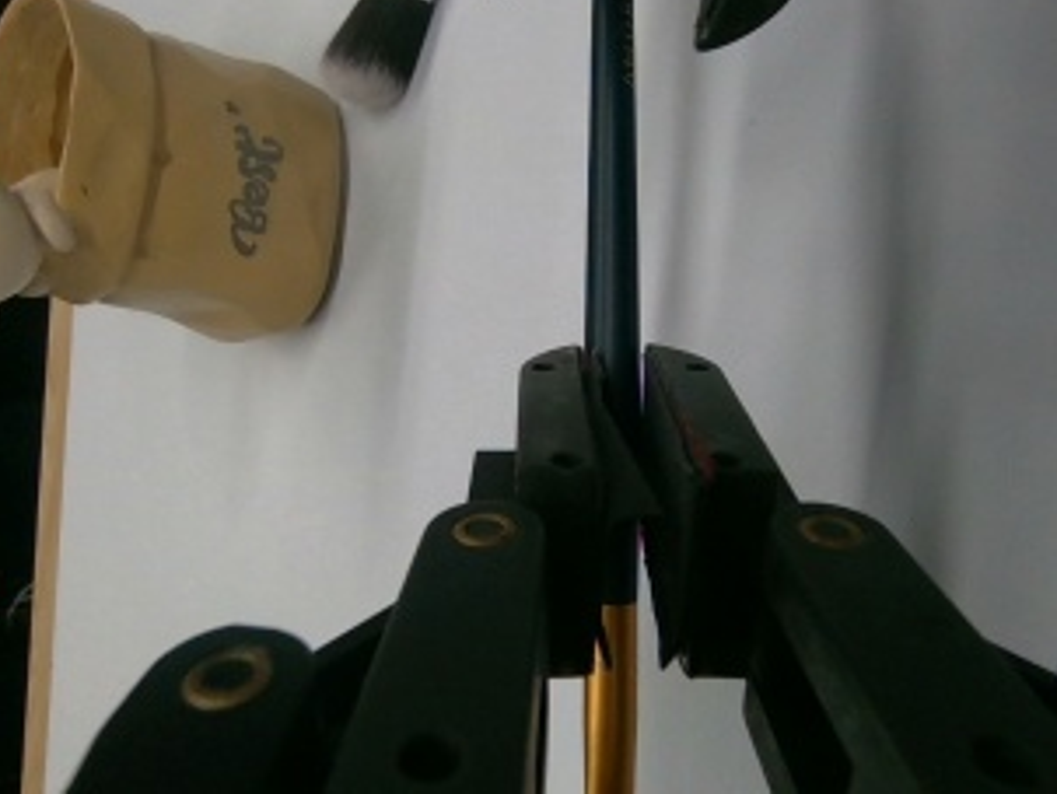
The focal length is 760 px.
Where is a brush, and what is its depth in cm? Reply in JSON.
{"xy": [372, 54], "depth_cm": 20.2}
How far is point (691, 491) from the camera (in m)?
0.072
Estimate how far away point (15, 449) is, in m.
1.515
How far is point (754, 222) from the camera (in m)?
0.147
